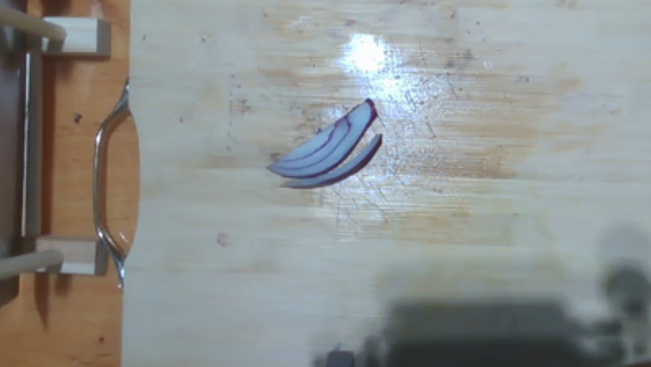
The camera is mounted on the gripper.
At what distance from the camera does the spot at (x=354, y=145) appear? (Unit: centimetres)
41.0
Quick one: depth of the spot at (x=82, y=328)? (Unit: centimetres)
43.8
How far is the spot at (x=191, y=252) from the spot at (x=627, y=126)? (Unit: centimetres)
25.3
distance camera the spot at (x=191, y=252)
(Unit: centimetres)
42.0
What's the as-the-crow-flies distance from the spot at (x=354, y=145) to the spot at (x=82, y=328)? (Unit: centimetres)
18.9
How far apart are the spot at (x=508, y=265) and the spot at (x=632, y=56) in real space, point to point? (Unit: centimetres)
13.5
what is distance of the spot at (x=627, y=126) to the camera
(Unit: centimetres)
39.9
